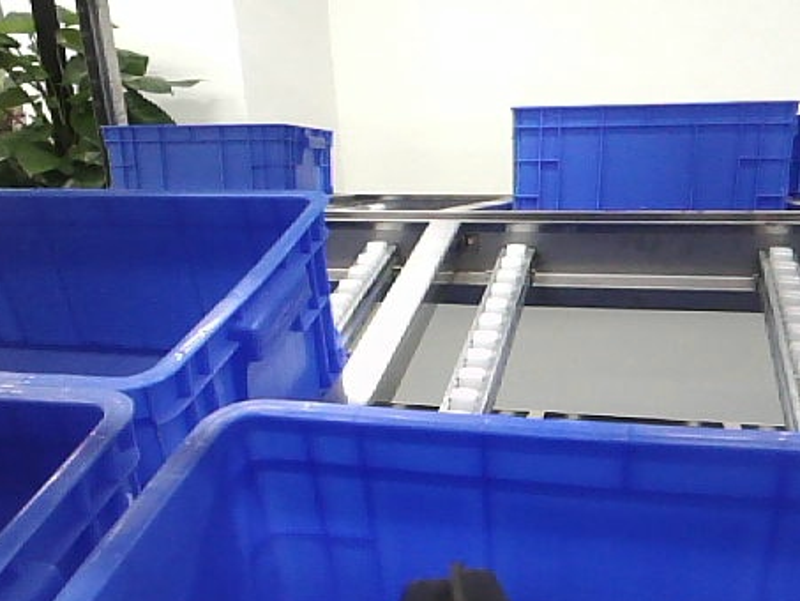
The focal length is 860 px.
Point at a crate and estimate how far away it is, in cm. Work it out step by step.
Pixel: (677, 154)
Edges: (514, 156), (790, 156)
Size in the image = 790 − 514 = 276 px
Physical size ≈ 37.6 cm
Depth = focal length × physical size ÷ size in the image = 860 × 37.6 ÷ 276 = 117.2 cm
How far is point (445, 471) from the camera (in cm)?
42.6
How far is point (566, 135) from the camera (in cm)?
123.3
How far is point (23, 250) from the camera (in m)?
0.788
